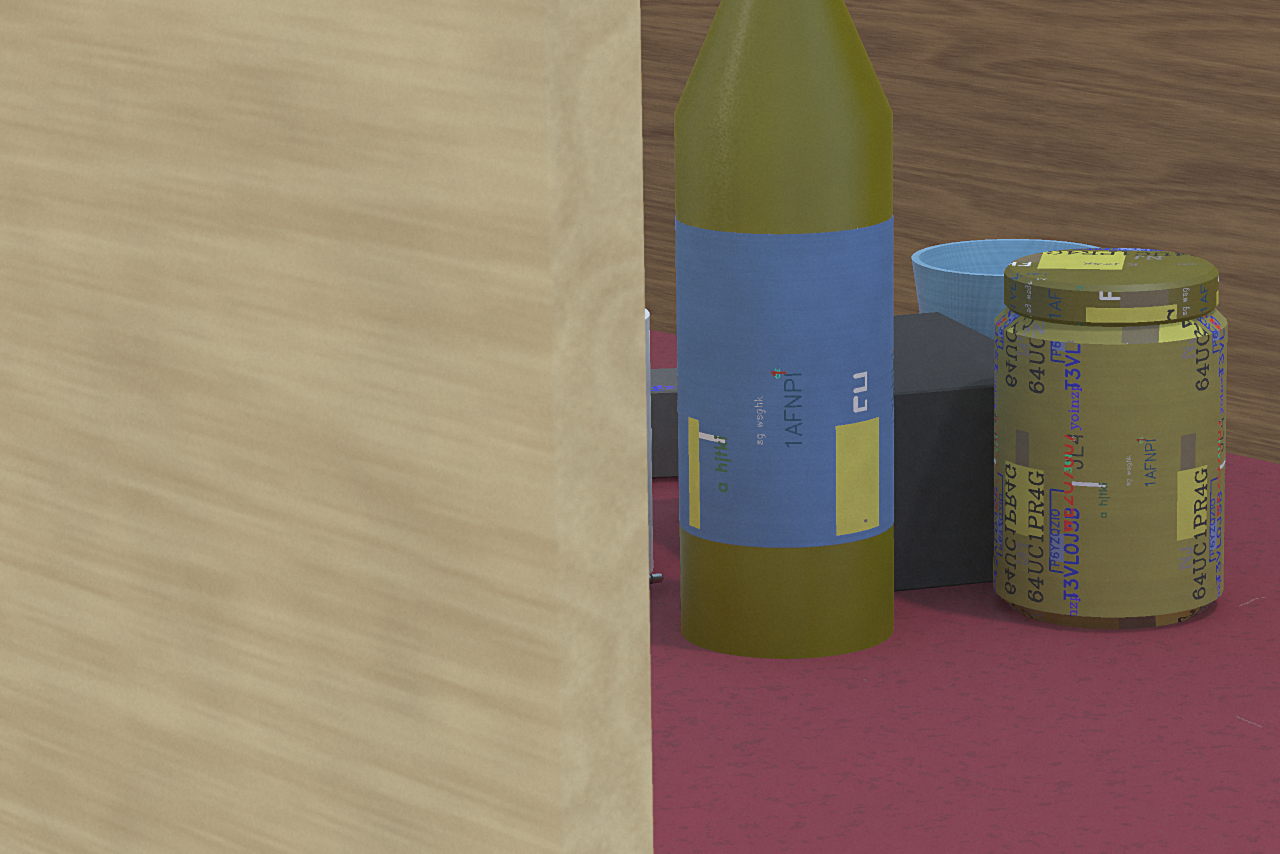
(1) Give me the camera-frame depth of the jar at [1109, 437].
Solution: It's roughly 1.47 metres from the lens.
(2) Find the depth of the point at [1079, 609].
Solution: 1.48 metres, roughly.
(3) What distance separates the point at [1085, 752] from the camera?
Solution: Depth: 1.35 metres.
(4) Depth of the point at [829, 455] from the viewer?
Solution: That's 1.45 metres.
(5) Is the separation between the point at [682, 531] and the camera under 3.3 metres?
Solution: Yes
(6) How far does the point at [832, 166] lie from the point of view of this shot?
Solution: The camera is 1.42 metres from the point at [832, 166].
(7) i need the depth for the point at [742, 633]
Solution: The camera is 1.46 metres from the point at [742, 633].
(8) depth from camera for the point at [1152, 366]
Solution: About 1.46 metres from the camera.
